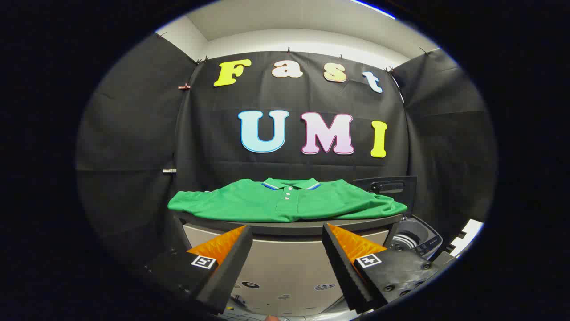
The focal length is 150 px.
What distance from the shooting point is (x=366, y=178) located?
0.928 meters

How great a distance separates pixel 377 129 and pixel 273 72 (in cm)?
91.3

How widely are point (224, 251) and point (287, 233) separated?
0.389ft

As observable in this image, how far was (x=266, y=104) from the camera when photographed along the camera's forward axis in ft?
2.844

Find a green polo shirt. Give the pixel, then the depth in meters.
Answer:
[287,203], 0.256 meters

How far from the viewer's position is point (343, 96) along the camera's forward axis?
2.947ft

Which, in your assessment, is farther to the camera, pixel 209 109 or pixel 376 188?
pixel 209 109

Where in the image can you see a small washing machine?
(417, 240)

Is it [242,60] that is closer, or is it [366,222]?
[366,222]

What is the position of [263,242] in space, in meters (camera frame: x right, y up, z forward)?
(-0.037, -0.135, 0.194)

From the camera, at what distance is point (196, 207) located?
0.203m

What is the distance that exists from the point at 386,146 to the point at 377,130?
0.509 ft

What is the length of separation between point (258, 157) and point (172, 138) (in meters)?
0.660

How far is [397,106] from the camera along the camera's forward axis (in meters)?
0.879

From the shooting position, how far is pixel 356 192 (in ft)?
0.901

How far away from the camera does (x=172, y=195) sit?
0.782 meters

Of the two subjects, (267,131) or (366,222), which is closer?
(366,222)

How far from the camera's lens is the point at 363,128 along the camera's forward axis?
2.997 ft

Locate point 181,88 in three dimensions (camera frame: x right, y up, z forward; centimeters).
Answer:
(-80.5, 68.0, 71.2)
